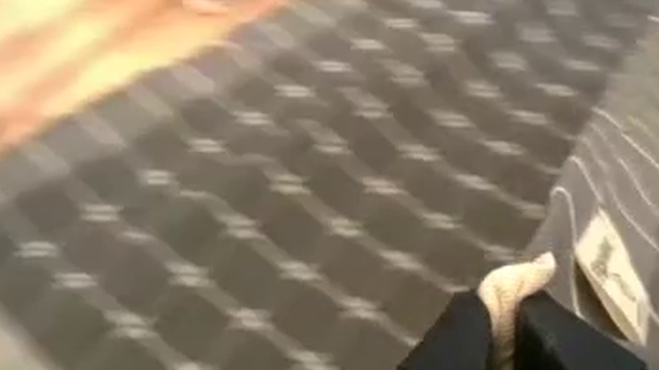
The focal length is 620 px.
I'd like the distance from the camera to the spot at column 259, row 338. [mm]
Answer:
264 mm
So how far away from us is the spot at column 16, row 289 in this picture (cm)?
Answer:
29.0 cm
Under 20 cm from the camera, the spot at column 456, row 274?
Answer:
No
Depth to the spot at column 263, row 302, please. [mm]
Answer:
276 mm
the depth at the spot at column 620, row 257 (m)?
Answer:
0.258 m
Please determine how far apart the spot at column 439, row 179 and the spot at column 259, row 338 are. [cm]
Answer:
12.4 cm
